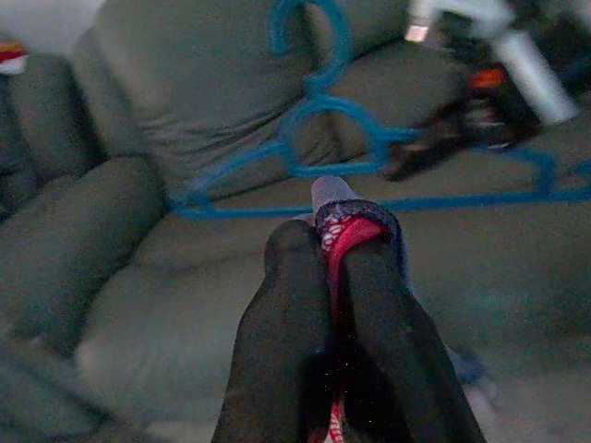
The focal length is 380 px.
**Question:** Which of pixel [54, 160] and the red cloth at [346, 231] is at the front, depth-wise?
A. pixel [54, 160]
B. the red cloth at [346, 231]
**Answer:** B

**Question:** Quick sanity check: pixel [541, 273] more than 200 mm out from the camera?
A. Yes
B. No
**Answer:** A

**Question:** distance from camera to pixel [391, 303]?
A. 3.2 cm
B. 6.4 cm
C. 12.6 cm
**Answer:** B

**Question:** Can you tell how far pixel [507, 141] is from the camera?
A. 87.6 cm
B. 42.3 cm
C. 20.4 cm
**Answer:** C

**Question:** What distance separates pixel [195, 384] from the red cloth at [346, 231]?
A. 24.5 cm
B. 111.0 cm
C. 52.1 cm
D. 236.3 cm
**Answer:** C

